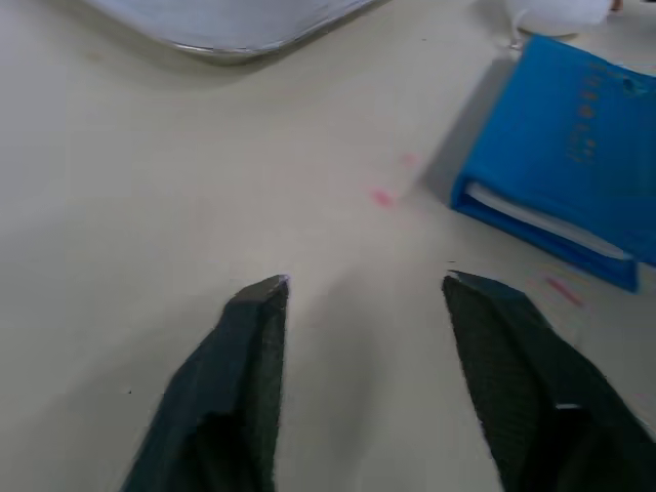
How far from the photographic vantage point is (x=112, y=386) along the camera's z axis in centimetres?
11.1

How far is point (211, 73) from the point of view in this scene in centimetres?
20.7

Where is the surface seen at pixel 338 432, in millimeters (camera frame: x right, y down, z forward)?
(3, 53, 113)

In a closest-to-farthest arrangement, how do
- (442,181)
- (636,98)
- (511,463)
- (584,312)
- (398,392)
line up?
(511,463)
(398,392)
(584,312)
(442,181)
(636,98)

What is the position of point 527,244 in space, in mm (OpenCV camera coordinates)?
(83, 0, 169)

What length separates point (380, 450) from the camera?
0.365 feet

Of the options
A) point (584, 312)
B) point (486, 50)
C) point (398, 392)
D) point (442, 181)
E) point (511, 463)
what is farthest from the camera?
point (486, 50)

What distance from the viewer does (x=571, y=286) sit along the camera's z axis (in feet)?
0.52

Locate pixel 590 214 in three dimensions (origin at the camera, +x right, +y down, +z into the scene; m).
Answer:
(0.102, -0.012, 0.155)

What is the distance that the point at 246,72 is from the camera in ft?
0.70

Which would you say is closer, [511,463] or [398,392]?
[511,463]

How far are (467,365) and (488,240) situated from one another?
9.4cm

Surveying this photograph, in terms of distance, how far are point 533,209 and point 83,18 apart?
25.1 cm

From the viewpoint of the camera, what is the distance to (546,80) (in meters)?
0.22

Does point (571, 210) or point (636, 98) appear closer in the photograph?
point (571, 210)

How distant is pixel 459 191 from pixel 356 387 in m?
0.09

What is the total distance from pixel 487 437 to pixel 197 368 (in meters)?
0.06

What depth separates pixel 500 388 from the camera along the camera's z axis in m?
0.07

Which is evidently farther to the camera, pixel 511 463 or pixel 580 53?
pixel 580 53

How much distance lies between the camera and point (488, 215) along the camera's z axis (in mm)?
170

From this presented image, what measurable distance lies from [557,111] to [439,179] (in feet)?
0.25

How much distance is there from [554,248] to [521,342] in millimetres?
116

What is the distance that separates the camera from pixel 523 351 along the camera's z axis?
0.06 meters
